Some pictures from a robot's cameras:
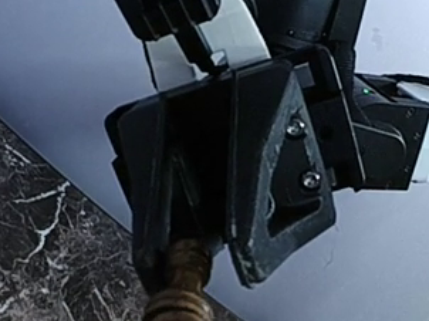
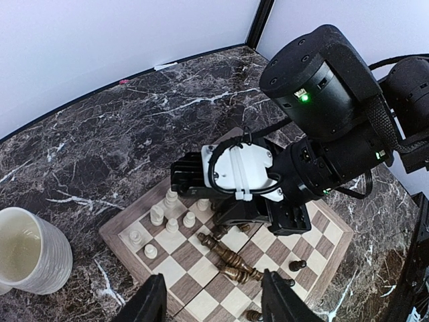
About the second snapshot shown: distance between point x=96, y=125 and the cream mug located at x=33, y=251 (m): 0.241
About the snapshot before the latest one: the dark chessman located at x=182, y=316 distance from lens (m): 0.104
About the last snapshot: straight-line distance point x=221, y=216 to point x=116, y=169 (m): 0.181
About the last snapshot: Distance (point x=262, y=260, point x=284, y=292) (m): 0.235
